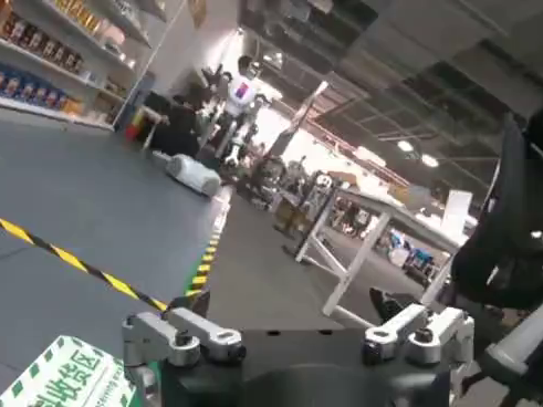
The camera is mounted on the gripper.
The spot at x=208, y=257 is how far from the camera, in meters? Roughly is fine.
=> Around 2.37 m
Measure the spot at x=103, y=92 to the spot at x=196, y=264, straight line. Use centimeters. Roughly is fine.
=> Around 304 cm
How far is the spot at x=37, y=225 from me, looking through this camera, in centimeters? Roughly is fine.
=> Around 135 cm
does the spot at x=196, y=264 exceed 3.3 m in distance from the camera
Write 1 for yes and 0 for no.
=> 0
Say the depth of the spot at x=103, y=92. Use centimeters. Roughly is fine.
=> Around 416 cm
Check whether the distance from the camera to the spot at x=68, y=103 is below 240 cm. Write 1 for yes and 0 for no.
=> 0
